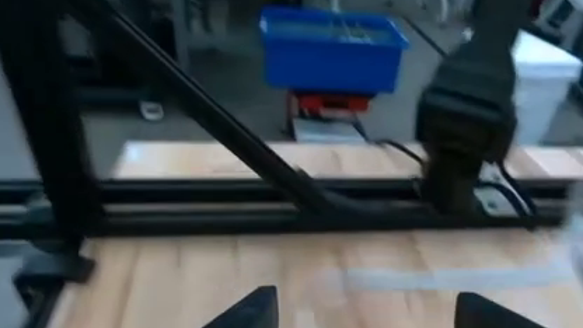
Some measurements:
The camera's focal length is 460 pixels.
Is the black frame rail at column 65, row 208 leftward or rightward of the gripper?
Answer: left
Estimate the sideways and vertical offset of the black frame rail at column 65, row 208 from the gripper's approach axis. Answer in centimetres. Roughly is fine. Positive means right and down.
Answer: -24, 6
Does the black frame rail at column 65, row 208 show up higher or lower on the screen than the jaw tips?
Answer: higher
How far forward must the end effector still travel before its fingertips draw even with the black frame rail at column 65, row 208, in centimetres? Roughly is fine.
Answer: 27
